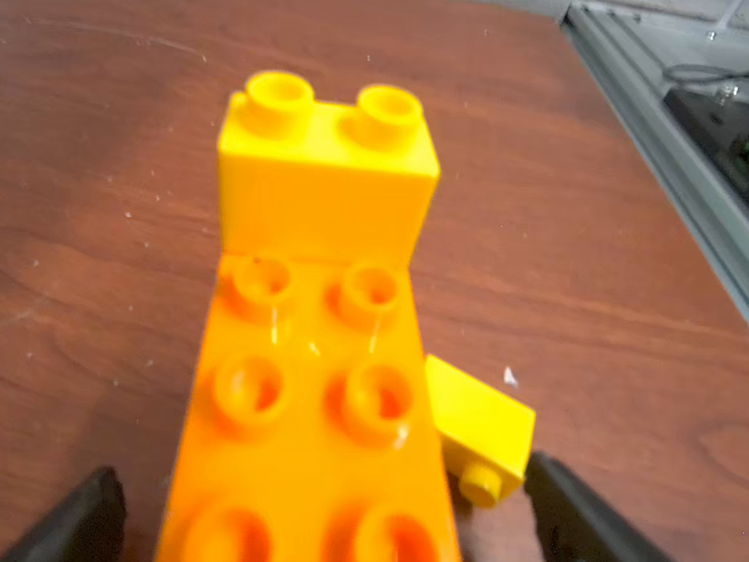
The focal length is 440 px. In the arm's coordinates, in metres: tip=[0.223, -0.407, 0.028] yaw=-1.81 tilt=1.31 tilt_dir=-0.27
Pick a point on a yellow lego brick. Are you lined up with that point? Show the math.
Yellow lego brick: pixel (329, 172)
Going straight down, the gripper lands at: (323, 507)
Error right in the picture ≈ -0.007 m
Error up in the picture ≈ 0.023 m
Picture right, in the arm's axes = (cos(yaw), sin(yaw)) = (cos(-1.81), sin(-1.81)) = (-0.237, -0.972)
Picture up, in the arm's axes = (-sin(yaw), cos(yaw)) = (0.972, -0.237)
Move = error right × picture right + error up × picture up = -0.007 × (-0.237, -0.972) + 0.023 × (0.972, -0.237) = (0.024, 0.001) m
Goal = tip + move = (0.223, -0.407) + (0.024, 0.001) = (0.247, -0.406) m
Distance to move = √(0.024² + 0.001²) = 0.024 m
Lined up (within 0.02 m)? 0.024 ≥ 0.02, so no
